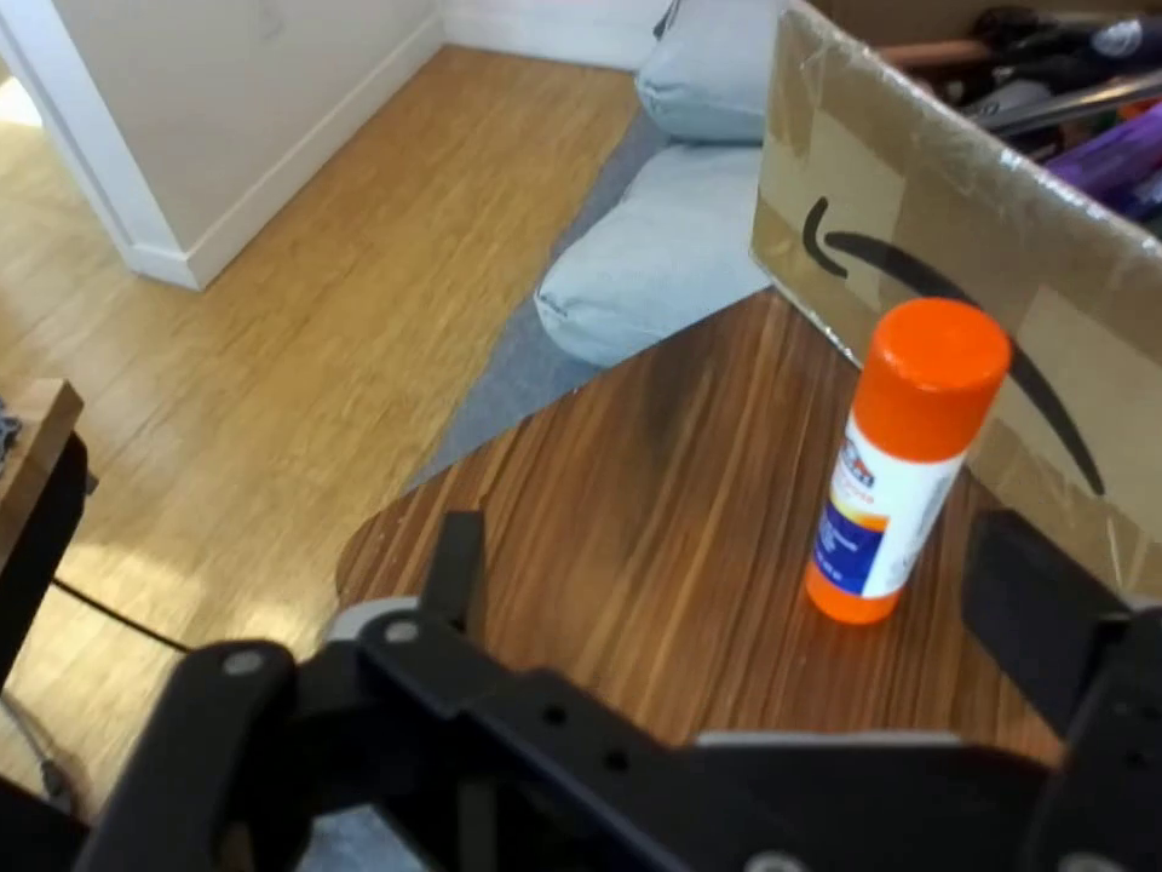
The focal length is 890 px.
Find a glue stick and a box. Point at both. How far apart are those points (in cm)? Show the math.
Glue stick: pixel (889, 486), depth ≈ 20.0 cm
Box: pixel (1148, 377), depth ≈ 20.7 cm
Gap across the image ≈ 6.8 cm
Depth gap = 20.7 - 20.0 = 0.7 cm
Total distance = √(gap across the image² + depth gap²) = √(6.8² + 0.7²) = 6.8 cm
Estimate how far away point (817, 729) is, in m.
0.234
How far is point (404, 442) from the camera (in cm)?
163.5
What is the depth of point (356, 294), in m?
1.918
